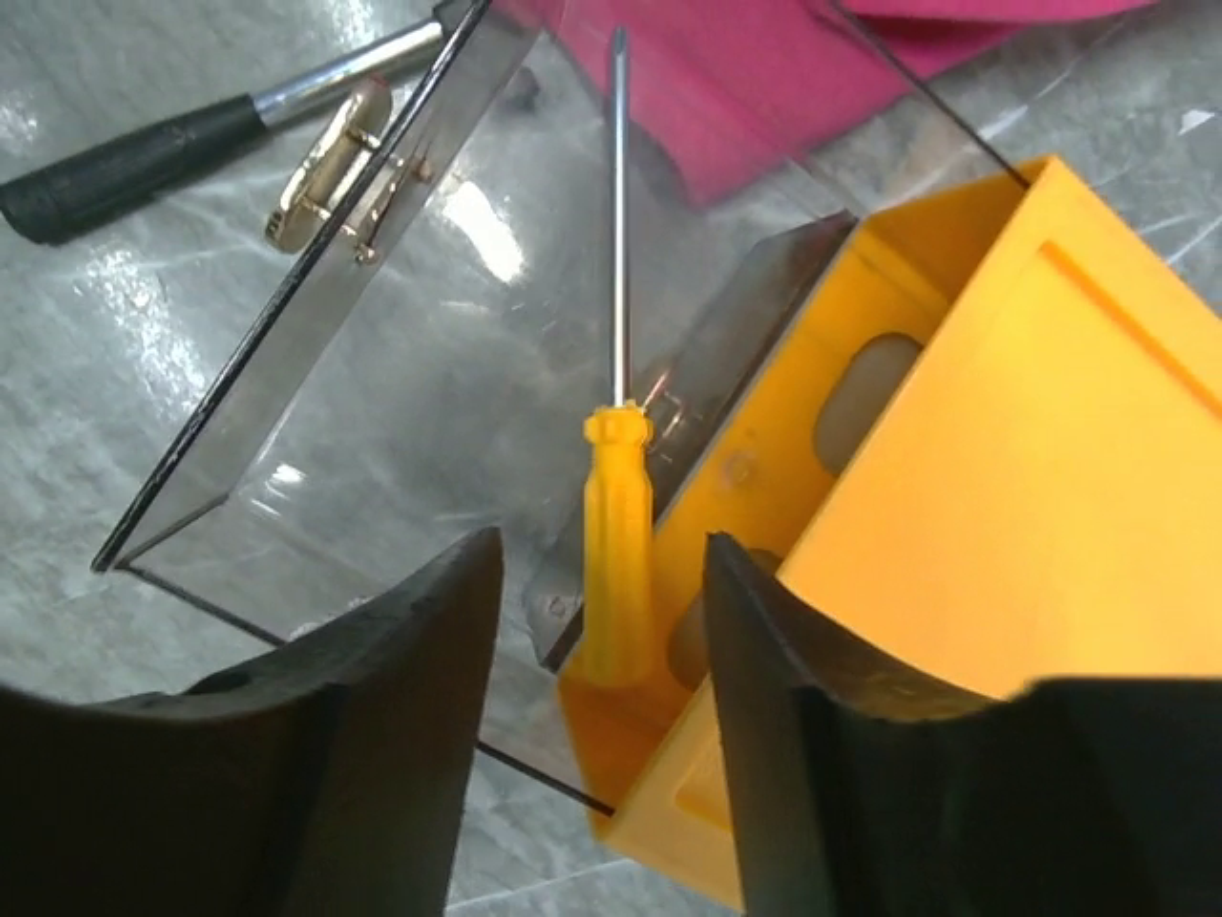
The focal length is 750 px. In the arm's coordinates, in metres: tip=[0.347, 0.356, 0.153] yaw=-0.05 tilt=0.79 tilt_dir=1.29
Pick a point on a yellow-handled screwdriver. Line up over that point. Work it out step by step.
Yellow-handled screwdriver: pixel (615, 516)
Where the gripper would land: (532, 464)
Offset right in the image ≈ 0.010 m
Offset up in the image ≈ 0.000 m
Image right, in the arm's axes = (cos(yaw), sin(yaw)) = (cos(-0.05), sin(-0.05)) = (0.999, -0.050)
Image up, in the arm's axes = (-sin(yaw), cos(yaw)) = (0.050, 0.999)
Move = offset right × image right + offset up × image up = 0.010 × (0.999, -0.050) + 0.000 × (0.050, 0.999) = (0.010, -0.001) m
New position = tip + move = (0.347, 0.356) + (0.010, -0.001) = (0.357, 0.355) m
Distance to move = √(0.010² + (-0.001)²) = 0.010 m
Lined up before the move (within 0.02 m)? 0.010 < 0.02, so yes
